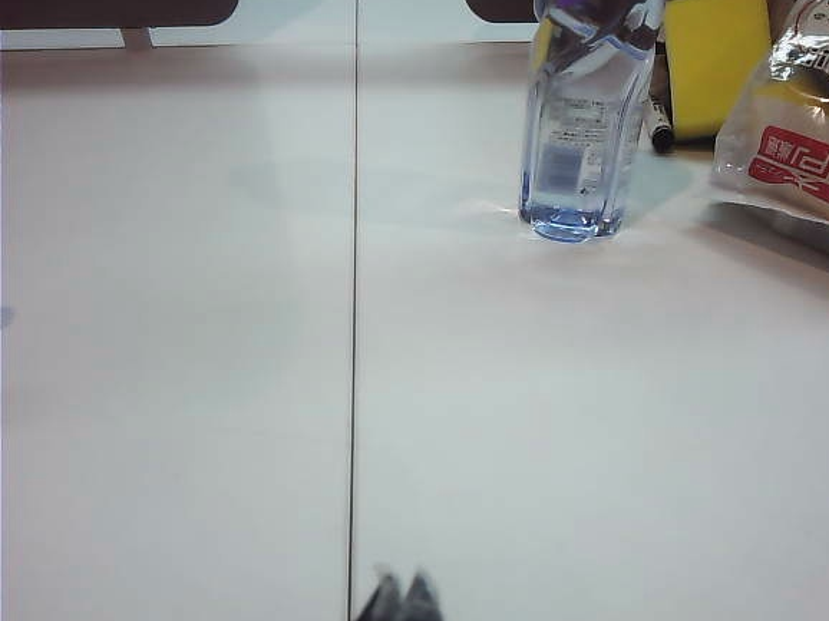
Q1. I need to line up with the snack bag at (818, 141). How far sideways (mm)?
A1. Maybe 175 millimeters to the right.

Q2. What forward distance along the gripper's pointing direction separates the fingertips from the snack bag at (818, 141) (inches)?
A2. Around 10.4 inches forward.

